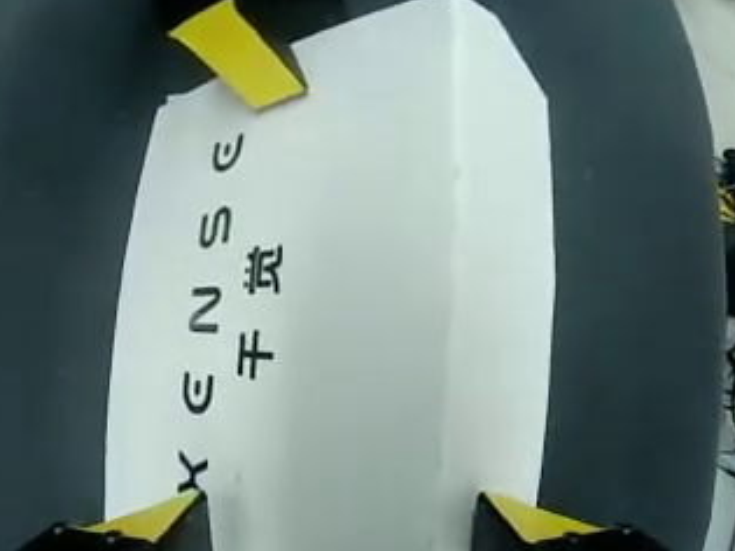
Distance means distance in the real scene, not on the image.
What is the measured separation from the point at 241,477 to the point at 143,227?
103mm

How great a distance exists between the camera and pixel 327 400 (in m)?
0.115

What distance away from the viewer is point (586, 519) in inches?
7.36

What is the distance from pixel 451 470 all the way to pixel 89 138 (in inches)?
10.54

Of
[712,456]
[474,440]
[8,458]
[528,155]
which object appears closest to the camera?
[474,440]

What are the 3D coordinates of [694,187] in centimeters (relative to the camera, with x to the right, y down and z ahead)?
(17.3, -5.1, 21.6)

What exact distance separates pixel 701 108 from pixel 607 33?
0.226 ft

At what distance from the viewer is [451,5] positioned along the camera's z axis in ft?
0.422

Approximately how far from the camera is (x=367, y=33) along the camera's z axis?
5.57 inches

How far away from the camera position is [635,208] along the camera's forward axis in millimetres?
216

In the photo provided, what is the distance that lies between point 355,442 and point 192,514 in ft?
0.136

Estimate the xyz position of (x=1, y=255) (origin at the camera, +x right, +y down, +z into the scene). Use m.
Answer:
(-0.224, -0.019, 0.242)

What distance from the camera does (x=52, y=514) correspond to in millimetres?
206

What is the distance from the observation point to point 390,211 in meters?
0.120

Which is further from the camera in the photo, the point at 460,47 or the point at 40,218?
the point at 40,218

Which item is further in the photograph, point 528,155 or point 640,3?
point 640,3

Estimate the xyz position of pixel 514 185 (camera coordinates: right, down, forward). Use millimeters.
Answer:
(43, -27, 140)

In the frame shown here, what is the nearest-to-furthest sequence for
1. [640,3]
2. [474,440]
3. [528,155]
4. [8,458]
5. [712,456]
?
[474,440], [528,155], [712,456], [8,458], [640,3]

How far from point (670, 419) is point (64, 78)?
40.5 cm

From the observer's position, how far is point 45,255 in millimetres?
238

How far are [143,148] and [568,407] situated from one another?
0.251 m

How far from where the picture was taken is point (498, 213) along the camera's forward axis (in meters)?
0.128

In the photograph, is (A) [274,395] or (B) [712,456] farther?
(B) [712,456]
